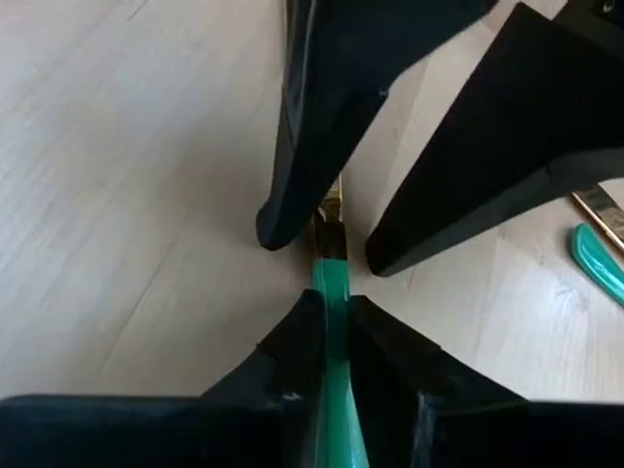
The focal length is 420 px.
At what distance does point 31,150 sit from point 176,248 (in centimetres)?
3.6

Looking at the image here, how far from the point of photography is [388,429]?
71 mm

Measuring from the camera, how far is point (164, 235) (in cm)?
9.1

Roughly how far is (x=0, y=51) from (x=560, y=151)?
0.116 m

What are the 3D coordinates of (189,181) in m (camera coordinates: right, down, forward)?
(-0.029, -0.012, 0.097)

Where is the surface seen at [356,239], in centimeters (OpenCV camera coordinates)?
(1.2, 0.2, 11.4)

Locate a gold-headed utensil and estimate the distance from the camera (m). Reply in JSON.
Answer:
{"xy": [328, 278], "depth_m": 0.099}

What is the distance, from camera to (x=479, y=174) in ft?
0.311

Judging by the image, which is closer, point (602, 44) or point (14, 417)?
point (14, 417)

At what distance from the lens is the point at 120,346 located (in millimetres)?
81

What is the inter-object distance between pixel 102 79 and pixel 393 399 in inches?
3.59

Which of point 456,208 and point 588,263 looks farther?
point 588,263

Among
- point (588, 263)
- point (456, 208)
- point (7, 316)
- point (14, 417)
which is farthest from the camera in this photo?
point (588, 263)

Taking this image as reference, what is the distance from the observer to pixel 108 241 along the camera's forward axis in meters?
0.085

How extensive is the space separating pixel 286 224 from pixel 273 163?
0.017 m

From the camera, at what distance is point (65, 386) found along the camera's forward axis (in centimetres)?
7.5

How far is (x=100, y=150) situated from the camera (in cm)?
8.9

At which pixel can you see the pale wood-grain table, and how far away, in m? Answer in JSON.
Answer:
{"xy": [63, 195], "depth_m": 0.084}

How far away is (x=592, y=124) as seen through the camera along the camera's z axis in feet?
0.258
